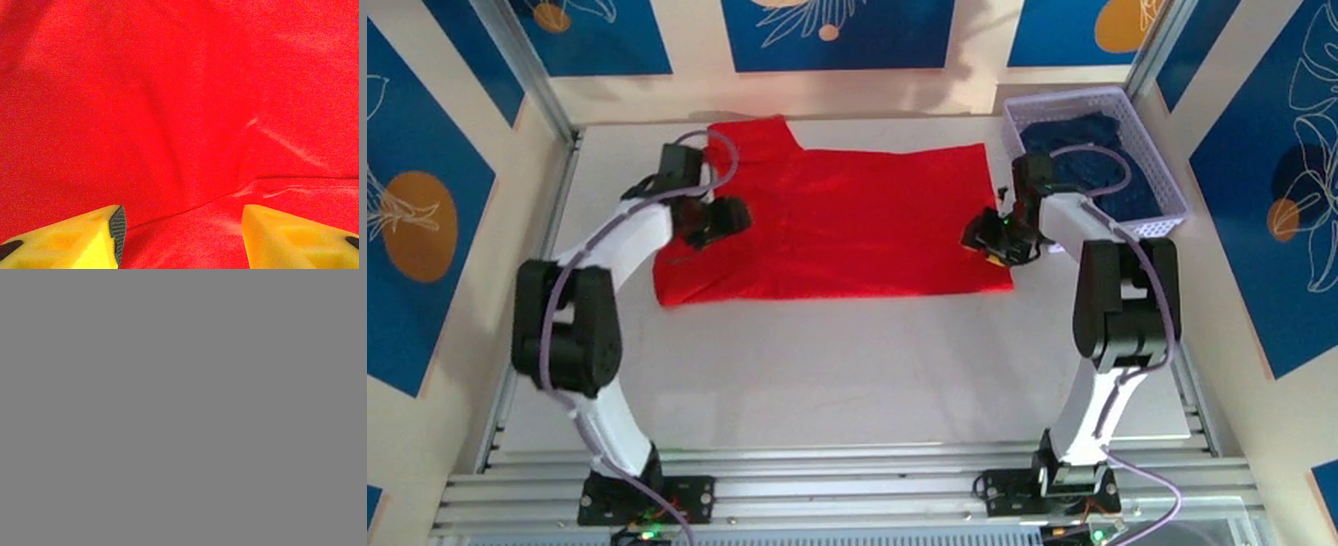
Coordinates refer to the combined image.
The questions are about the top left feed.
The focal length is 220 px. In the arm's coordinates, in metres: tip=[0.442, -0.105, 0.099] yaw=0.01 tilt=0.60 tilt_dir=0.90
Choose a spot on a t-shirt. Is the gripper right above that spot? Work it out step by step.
T-shirt: at (196, 101)
Spot straight below the gripper: (142, 181)
Error right in the image ≈ 0.045 m
Error up in the image ≈ 0.063 m
Image right, in the arm's axes = (cos(yaw), sin(yaw)) = (cos(0.01), sin(0.01)) = (1.000, 0.010)
Image up, in the arm's axes = (-sin(yaw), cos(yaw)) = (-0.010, 1.000)
Move = error right × image right + error up × image up = 0.045 × (1.000, 0.010) + 0.063 × (-0.010, 1.000) = (0.044, 0.063) m
New position = tip + move = (0.442, -0.105) + (0.044, 0.063) = (0.486, -0.042) m
Distance to move = √(0.044² + 0.063²) = 0.077 m
Lined up (within 0.02 m)? 0.077 ≥ 0.02, so no
